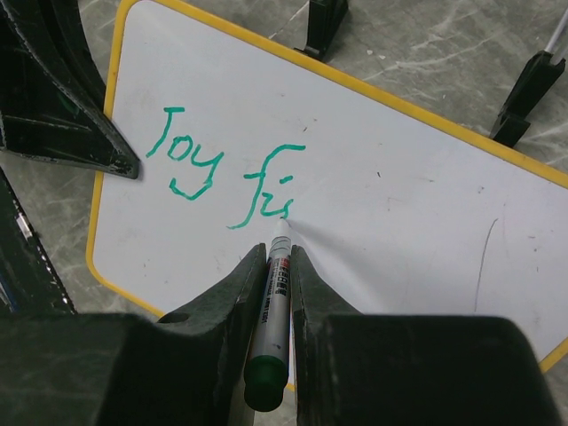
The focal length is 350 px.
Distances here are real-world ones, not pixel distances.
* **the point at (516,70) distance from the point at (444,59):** 4.9 cm.
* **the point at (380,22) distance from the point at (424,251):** 18.7 cm.
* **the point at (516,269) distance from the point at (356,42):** 20.0 cm.
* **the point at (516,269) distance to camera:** 17.9 cm.
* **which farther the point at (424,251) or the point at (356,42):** The point at (356,42).
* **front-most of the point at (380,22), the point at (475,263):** The point at (475,263).
